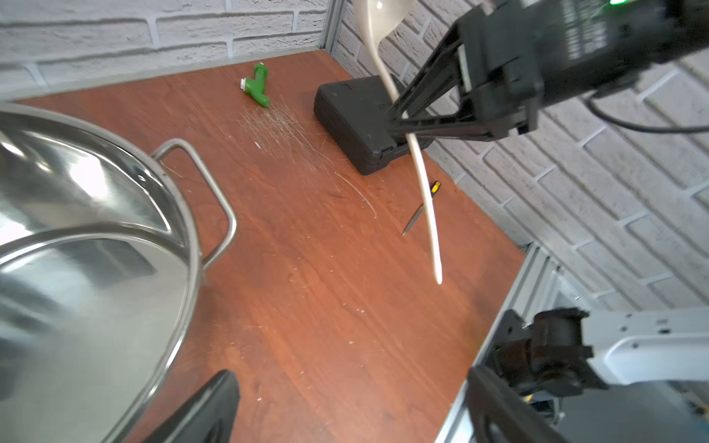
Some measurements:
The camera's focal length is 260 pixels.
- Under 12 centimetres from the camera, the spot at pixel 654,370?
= No
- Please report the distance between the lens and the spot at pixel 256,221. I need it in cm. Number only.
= 38.3
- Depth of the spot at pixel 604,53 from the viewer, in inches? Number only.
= 5.8
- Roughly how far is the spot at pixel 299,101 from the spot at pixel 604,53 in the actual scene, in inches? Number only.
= 19.4
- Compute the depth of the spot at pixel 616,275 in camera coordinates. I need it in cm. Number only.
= 53.4
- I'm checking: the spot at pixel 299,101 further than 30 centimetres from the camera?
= Yes
